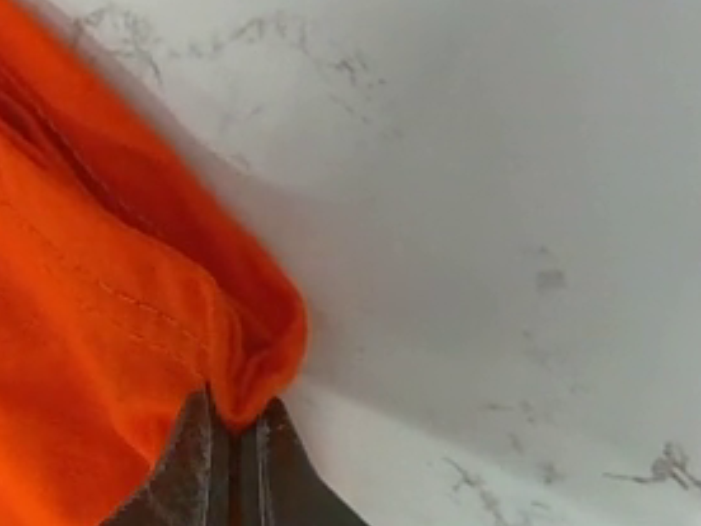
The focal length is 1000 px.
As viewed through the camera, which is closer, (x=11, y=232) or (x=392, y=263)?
(x=392, y=263)

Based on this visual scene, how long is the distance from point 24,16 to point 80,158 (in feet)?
0.081

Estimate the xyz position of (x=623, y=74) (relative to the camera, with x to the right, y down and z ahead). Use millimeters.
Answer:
(33, -23, 127)

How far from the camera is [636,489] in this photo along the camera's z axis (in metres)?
0.142

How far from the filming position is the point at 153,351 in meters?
0.164

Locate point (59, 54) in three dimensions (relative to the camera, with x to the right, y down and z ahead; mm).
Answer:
(-47, -34, 158)

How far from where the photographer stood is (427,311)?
0.147m

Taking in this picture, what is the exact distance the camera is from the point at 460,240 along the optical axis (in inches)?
5.59

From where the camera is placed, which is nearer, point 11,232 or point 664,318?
point 664,318

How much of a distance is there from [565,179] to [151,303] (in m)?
0.069

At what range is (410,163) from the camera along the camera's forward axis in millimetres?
142

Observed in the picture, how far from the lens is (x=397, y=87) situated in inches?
5.48

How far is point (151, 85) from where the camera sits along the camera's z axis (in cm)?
15.6

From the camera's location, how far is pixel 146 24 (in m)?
0.153

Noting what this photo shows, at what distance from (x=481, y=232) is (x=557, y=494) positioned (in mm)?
40

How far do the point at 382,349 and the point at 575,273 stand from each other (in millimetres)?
32

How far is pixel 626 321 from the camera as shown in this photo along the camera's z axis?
0.136 metres

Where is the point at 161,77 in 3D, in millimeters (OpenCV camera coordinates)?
(-30, -29, 154)

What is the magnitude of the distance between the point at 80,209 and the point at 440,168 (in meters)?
0.061

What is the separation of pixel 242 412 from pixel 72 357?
44 mm

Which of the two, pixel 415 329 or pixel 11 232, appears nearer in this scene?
pixel 415 329
